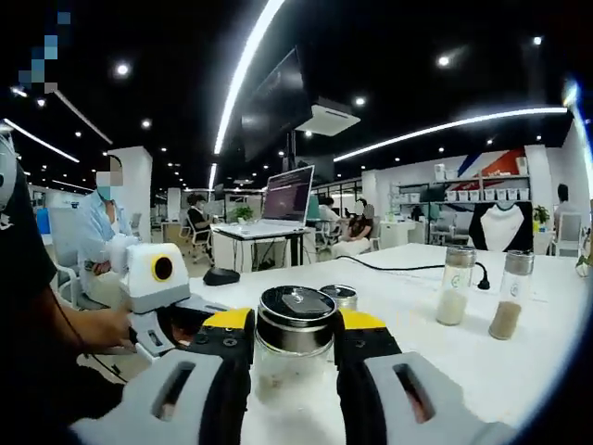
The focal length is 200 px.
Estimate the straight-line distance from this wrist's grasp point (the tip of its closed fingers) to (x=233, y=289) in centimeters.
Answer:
20.1

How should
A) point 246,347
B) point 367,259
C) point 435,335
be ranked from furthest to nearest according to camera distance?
point 367,259 > point 435,335 > point 246,347

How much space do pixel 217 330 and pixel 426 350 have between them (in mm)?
225

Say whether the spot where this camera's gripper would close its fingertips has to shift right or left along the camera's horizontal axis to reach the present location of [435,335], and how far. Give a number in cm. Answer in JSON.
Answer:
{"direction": "right", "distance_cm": 17.6}

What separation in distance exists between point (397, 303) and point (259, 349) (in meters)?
0.275

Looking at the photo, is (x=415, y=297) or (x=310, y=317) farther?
(x=415, y=297)

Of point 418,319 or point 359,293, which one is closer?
point 418,319

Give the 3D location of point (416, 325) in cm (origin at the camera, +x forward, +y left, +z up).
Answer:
(20.9, -17.0, -14.4)

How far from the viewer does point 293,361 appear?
87 mm

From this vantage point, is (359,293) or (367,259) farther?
(367,259)

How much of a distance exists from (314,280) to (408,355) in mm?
321

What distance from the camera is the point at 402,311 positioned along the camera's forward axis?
0.255 metres

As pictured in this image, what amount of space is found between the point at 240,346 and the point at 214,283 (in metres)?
0.259

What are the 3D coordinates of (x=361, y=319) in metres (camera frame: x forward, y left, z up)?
(0.090, -0.035, -0.050)

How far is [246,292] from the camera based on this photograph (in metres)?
0.286

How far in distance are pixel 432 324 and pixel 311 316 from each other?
243 mm

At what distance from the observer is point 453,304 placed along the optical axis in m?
0.187

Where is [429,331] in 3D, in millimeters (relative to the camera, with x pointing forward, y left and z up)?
(190, -182, -147)

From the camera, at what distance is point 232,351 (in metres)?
0.063

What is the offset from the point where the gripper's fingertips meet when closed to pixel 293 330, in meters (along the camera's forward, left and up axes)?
(-0.042, 0.012, 0.003)

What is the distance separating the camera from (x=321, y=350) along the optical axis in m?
0.090

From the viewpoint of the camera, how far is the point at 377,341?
0.069 meters

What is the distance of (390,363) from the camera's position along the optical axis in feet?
0.168

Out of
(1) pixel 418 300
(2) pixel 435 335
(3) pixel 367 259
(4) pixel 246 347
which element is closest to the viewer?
(4) pixel 246 347

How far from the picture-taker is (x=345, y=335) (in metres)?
0.077

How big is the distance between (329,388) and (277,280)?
0.791 ft

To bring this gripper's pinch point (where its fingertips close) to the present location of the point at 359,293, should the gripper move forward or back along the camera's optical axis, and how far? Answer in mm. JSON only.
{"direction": "forward", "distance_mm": 192}
